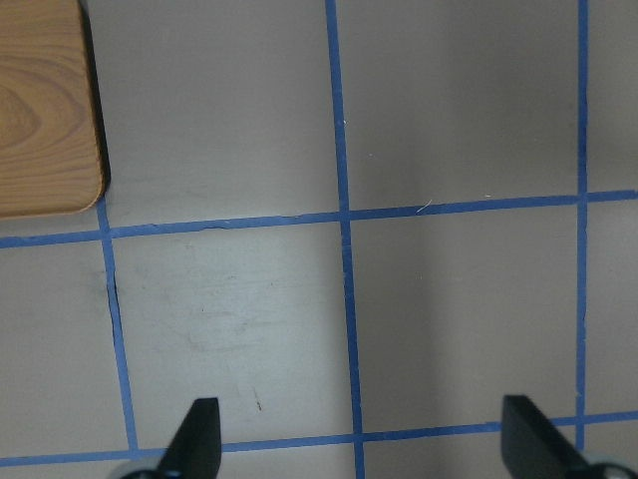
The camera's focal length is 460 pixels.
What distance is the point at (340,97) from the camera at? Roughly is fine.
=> 45 centimeters
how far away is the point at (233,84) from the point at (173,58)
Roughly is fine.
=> 6 centimeters
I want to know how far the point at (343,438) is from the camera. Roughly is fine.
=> 49 centimeters
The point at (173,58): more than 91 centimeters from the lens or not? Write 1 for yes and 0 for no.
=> 0
